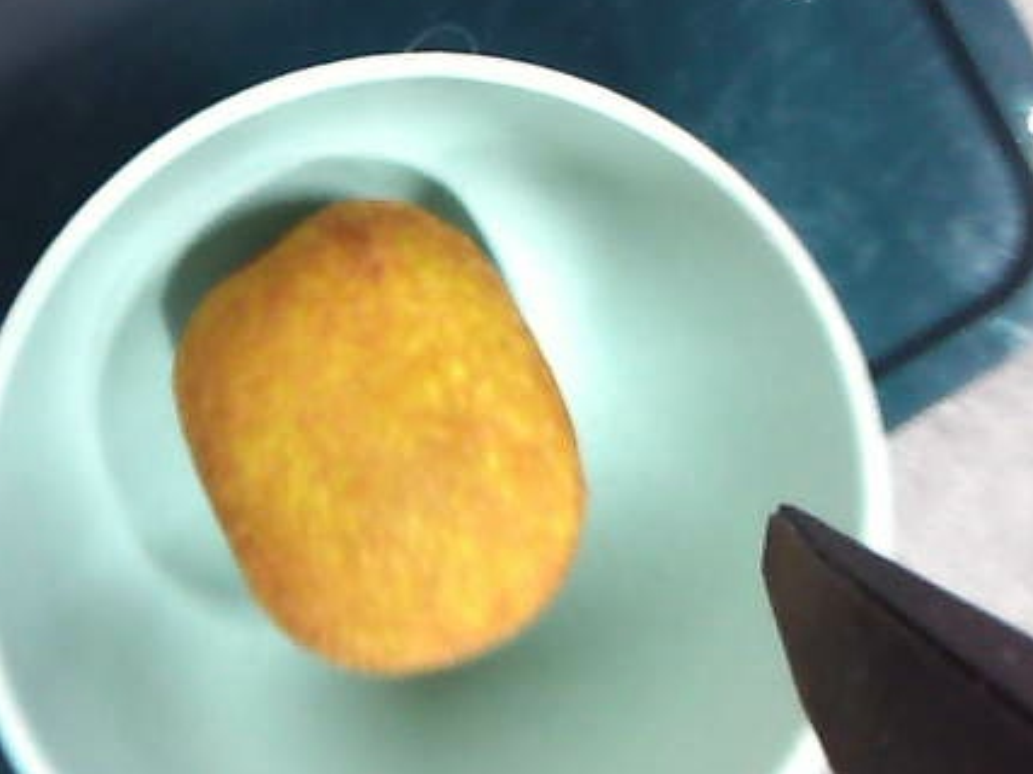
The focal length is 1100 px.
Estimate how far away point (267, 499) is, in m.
0.155
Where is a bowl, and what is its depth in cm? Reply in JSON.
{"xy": [165, 726], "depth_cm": 16.4}
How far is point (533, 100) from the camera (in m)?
0.150
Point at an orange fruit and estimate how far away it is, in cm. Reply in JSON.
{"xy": [376, 422], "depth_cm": 15.3}
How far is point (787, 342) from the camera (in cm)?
15.6
